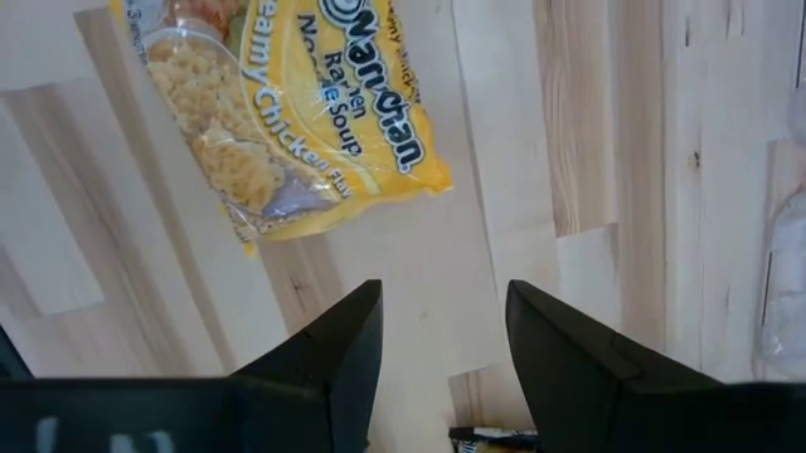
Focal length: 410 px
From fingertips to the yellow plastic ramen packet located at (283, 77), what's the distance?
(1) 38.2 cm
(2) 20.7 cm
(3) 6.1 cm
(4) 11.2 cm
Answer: 4
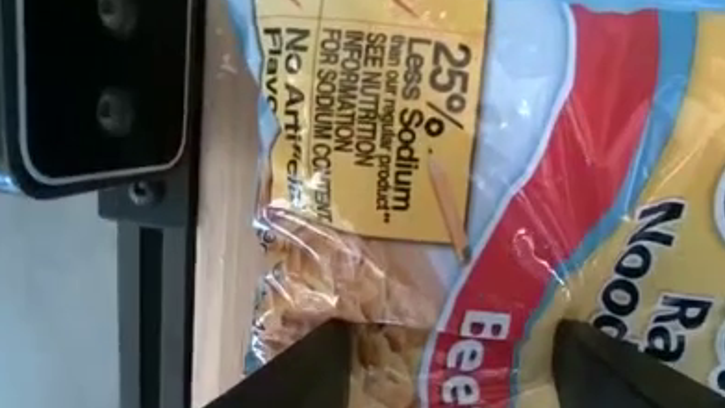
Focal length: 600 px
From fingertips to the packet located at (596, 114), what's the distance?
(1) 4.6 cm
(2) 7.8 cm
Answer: 1
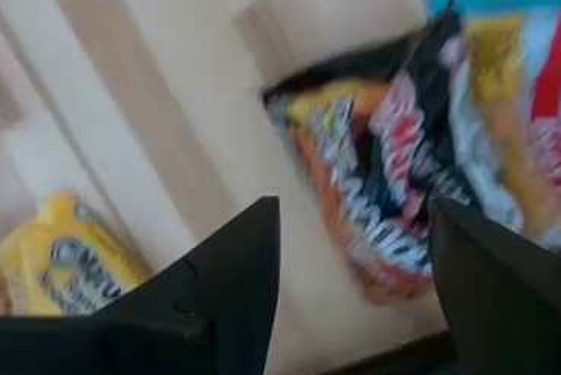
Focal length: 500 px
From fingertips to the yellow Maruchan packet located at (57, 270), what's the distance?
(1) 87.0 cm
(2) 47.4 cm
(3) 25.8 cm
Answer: 3
